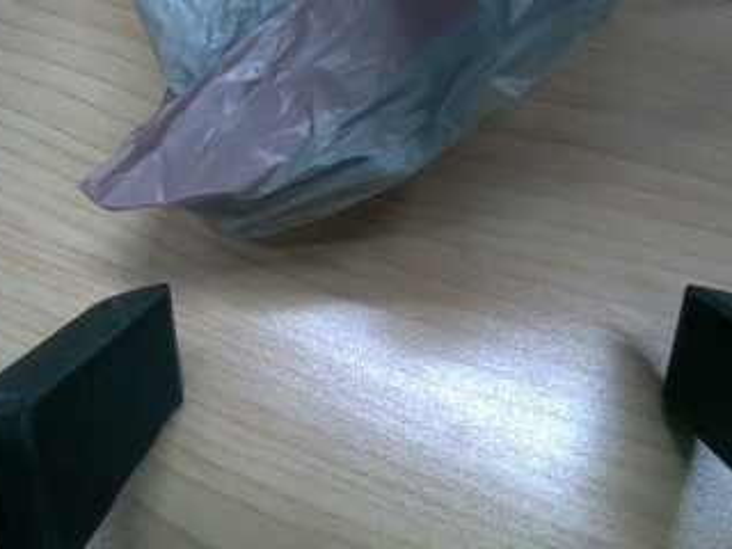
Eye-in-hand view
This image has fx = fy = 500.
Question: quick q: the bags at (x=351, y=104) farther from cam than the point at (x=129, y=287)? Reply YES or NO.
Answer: NO.

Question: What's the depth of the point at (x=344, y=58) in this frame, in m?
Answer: 0.087 meters.

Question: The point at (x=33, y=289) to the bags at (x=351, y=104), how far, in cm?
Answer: 8.1 centimeters.

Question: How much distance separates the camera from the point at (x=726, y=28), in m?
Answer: 0.141 meters.

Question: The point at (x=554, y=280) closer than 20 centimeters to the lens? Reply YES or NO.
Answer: YES.

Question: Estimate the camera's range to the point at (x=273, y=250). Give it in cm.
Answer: 11.3 centimeters.

